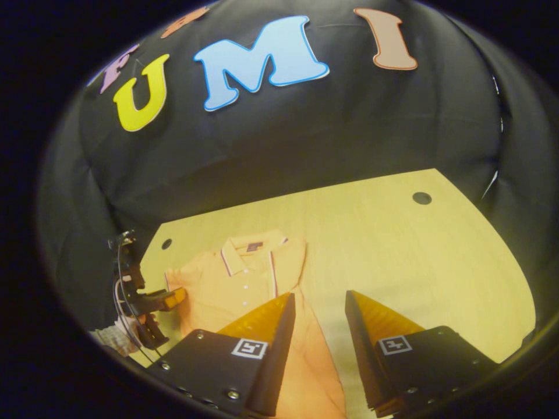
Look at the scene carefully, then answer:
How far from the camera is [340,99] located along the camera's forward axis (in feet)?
1.340

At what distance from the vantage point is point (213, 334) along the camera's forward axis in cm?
7.3

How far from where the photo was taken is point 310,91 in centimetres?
40.5

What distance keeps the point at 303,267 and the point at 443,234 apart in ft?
1.083

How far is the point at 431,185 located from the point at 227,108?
660mm

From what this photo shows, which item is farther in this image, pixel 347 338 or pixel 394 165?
pixel 394 165

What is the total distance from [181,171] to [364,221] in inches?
24.40

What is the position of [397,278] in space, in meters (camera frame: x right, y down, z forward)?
(0.211, 0.146, 0.270)

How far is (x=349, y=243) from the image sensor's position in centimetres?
38.4

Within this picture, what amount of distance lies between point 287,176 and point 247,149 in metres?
0.158

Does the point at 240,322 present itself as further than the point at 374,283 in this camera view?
No

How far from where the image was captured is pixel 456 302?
0.555 ft

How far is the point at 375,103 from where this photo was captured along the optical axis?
0.395 m

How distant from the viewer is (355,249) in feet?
1.191

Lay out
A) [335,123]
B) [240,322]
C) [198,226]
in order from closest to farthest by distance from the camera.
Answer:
[240,322], [335,123], [198,226]

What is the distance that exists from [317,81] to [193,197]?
23.86 inches

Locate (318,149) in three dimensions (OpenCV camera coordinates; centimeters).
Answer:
(10.8, -20.3, 51.7)

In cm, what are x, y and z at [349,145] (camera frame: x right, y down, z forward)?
(19.7, -21.9, 49.4)

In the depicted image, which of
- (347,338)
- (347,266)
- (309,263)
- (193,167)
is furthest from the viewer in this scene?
(193,167)

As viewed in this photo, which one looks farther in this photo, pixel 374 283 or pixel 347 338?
pixel 374 283

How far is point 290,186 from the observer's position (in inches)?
23.98

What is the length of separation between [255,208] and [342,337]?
0.497m

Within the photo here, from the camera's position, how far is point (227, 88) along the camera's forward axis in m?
0.413
